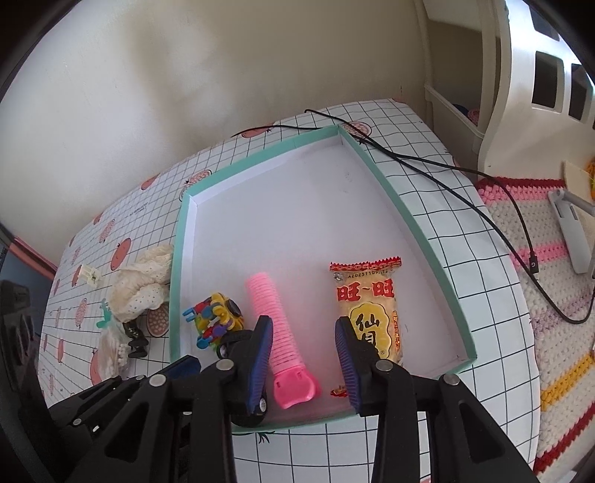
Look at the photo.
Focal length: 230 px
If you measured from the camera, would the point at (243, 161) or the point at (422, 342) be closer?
The point at (422, 342).
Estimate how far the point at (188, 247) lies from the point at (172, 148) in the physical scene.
Approx. 13.9 inches.
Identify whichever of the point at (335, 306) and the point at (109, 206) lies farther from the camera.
The point at (109, 206).
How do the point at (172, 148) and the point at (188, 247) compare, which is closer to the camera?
The point at (188, 247).
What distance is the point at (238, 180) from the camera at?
Approx. 11.6 inches.
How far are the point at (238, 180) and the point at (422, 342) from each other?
Approx. 11.4 inches.
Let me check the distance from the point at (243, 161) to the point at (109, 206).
Approx. 20.3 inches.
